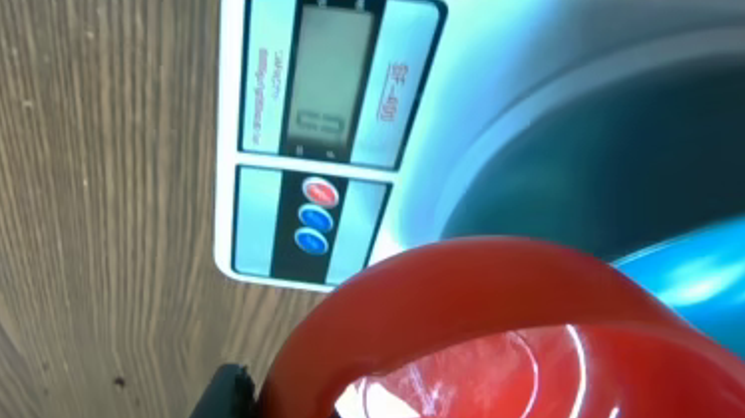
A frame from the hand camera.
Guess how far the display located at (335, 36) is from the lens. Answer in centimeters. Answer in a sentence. Along the camera's viewing axis, the display located at (335, 36) is 18.8 cm out.
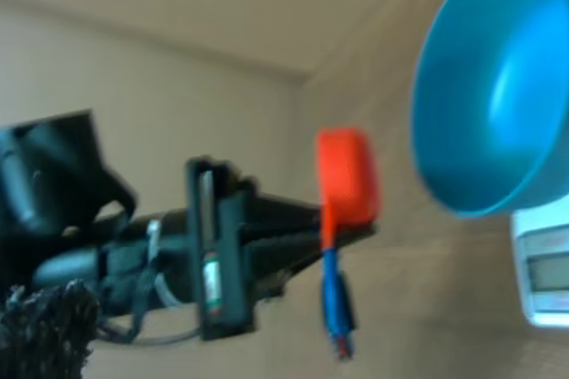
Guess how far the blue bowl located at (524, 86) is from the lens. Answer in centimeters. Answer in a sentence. Along the camera's viewing axis, the blue bowl located at (524, 86) is 38.0 cm out.
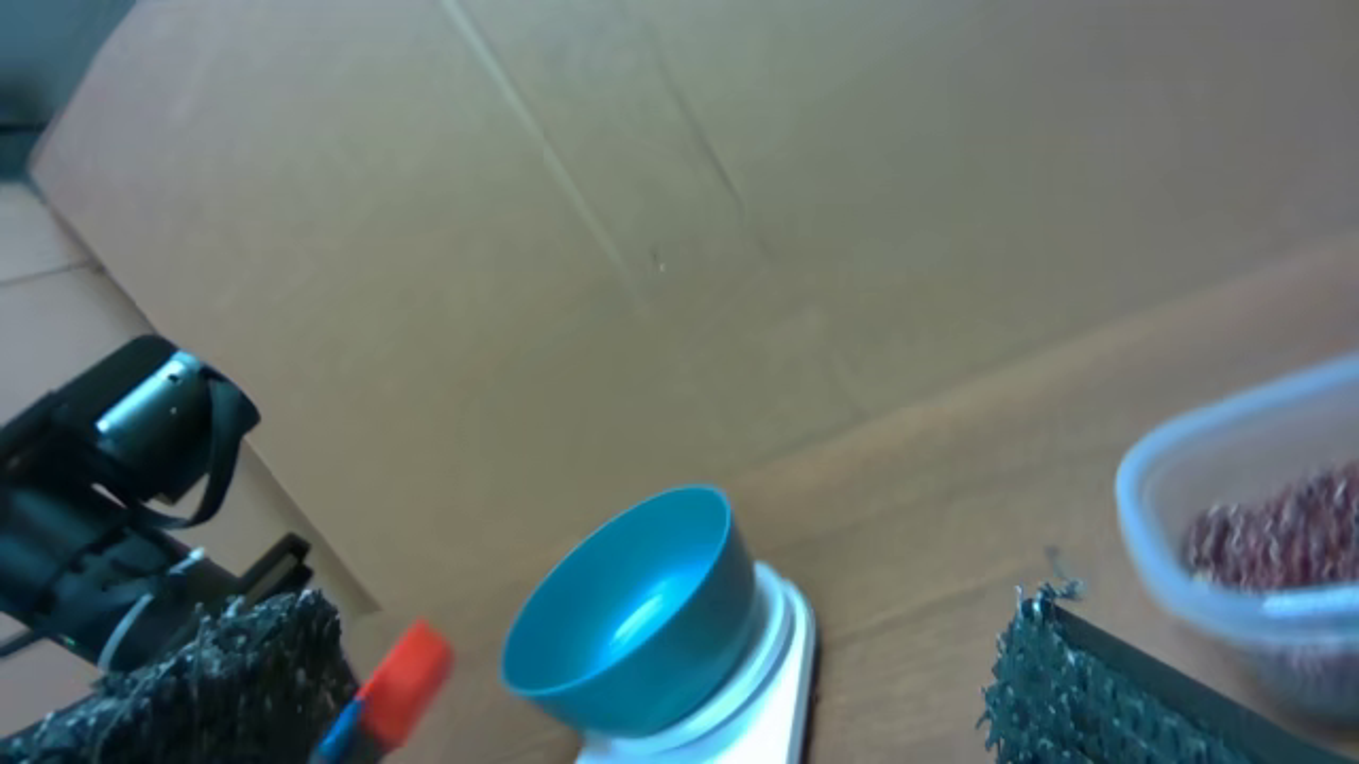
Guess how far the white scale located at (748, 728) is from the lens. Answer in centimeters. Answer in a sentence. Along the camera's viewing axis, the white scale located at (748, 728) is 36.1 cm out.
